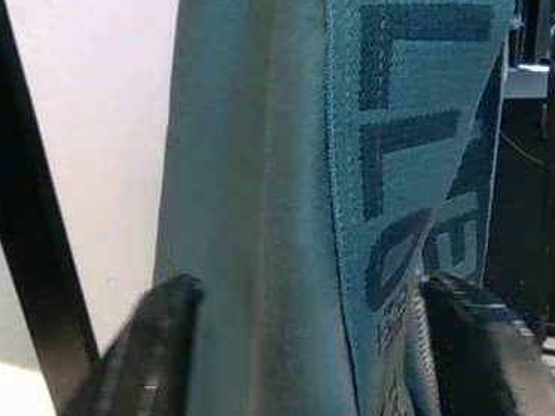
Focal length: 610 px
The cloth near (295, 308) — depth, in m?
About 0.094m
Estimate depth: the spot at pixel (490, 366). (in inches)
About 3.1in
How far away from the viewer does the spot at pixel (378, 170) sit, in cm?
About 9.3cm
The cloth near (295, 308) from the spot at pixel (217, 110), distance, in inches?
About 1.7in
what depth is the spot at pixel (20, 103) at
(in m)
About 0.942m
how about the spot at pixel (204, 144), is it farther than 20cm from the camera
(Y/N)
N
